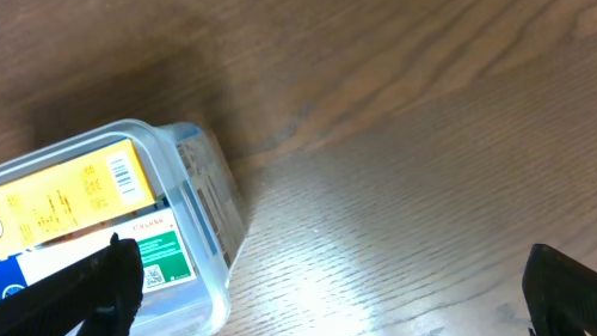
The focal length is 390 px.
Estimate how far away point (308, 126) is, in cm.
30.1
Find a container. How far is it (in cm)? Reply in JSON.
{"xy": [183, 313], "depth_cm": 25.5}
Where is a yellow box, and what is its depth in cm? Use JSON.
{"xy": [92, 188], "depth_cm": 21.9}
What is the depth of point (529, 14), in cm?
28.7
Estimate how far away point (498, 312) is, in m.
0.319
